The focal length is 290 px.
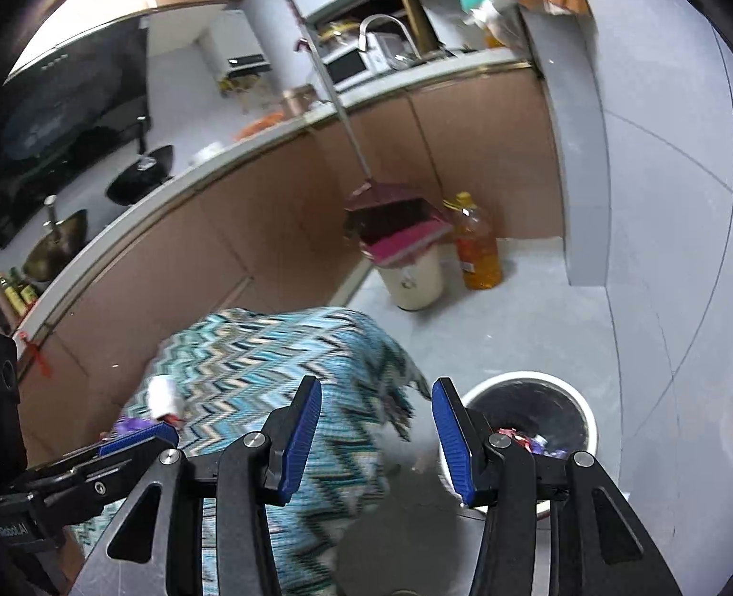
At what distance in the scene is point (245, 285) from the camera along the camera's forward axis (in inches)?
34.66

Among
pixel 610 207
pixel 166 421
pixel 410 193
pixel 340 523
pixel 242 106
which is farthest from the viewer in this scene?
pixel 242 106

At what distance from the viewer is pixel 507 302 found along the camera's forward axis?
36.56 inches

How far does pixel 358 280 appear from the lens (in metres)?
1.380

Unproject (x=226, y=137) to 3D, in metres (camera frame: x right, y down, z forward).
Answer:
(-0.784, -0.895, 1.324)

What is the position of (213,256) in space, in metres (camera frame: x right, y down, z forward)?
(-0.454, -0.125, 0.781)

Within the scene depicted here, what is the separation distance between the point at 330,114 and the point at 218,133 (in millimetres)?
739

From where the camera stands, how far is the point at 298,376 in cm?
34.4

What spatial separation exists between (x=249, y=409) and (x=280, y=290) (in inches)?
27.84

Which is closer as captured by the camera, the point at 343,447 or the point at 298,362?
the point at 343,447

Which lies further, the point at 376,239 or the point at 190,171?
the point at 376,239

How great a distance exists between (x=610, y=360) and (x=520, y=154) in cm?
71.4

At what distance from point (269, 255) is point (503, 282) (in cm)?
84.3

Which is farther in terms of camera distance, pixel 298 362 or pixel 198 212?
pixel 198 212

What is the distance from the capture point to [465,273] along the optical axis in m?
1.039

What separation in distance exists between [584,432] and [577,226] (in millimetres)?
664

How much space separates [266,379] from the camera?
362 mm

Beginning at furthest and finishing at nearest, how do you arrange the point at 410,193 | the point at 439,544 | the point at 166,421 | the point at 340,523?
1. the point at 410,193
2. the point at 439,544
3. the point at 166,421
4. the point at 340,523

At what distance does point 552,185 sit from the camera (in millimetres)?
828

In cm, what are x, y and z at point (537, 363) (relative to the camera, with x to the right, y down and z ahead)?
(47.4, 18.0, 70.3)

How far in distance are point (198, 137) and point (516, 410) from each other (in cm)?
172.2

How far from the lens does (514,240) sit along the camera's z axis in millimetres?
1044

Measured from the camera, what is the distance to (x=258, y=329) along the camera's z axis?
46.4cm
